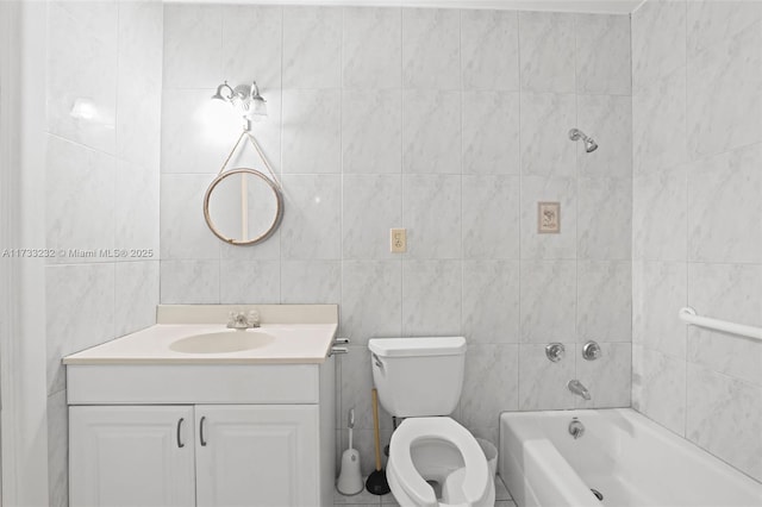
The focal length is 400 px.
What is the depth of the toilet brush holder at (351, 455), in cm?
179.5
